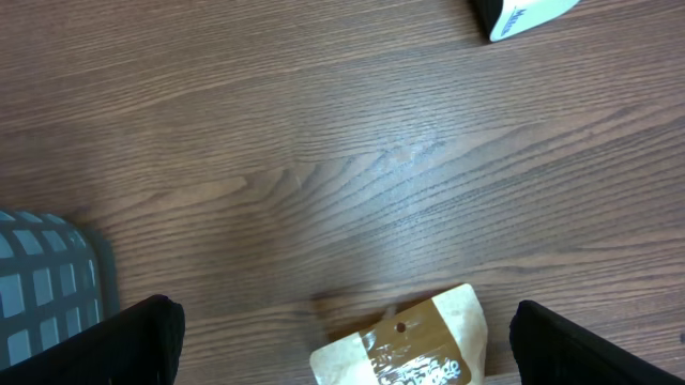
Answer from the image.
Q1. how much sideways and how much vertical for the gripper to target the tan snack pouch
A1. Right by 2.4 inches; down by 6.1 inches.

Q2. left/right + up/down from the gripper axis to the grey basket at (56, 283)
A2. Left by 7.5 inches; down by 3.3 inches.

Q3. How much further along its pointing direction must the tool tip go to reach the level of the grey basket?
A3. 4.3 inches.

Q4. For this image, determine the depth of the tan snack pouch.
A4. 10.6 inches.

